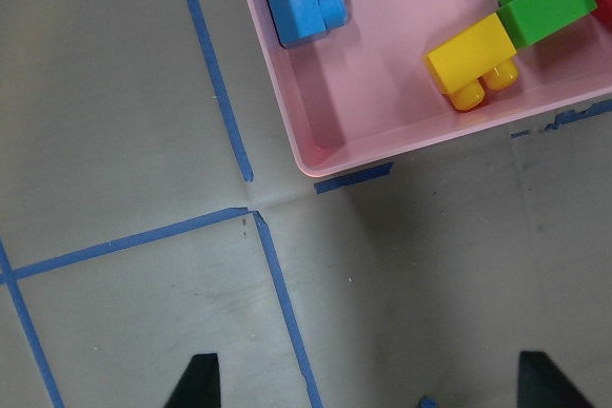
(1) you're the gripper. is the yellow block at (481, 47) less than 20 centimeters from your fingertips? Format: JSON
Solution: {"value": false}
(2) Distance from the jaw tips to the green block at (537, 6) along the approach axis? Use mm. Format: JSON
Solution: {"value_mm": 251}
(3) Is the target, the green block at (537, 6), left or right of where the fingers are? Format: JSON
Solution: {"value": "right"}
